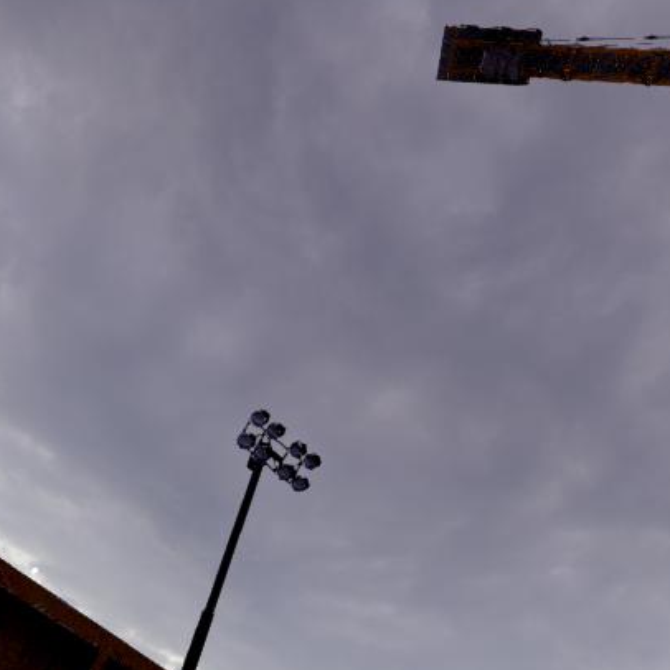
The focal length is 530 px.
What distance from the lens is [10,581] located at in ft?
7.92

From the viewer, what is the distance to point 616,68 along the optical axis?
41.5 metres

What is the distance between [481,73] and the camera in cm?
4051

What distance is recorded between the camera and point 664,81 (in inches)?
1615

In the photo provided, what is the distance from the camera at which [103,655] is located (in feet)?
8.93

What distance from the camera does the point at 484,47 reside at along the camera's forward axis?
1635 inches

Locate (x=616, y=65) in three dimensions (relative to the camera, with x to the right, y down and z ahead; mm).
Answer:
(19374, -18349, 41271)

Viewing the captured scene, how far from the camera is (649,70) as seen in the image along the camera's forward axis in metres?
41.3

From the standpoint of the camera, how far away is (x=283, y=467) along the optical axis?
1588cm

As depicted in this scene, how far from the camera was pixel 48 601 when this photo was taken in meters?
2.54
